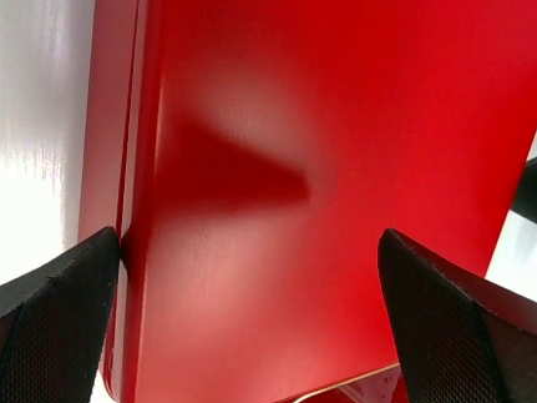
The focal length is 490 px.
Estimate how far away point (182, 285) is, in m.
0.15
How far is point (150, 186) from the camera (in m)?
0.14
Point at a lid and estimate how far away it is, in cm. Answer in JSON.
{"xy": [333, 129], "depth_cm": 16.0}
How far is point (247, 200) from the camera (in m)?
0.15
